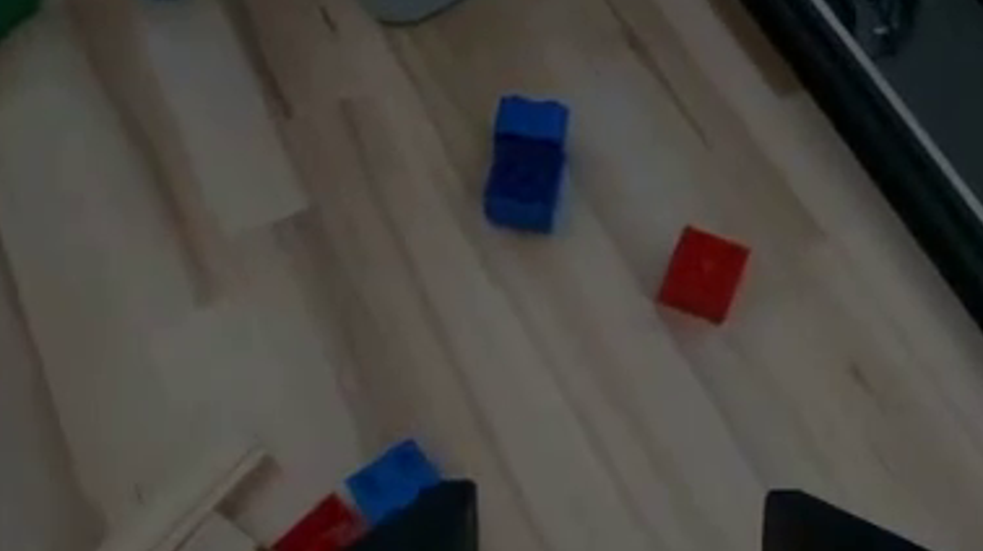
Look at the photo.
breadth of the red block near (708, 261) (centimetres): 3.1
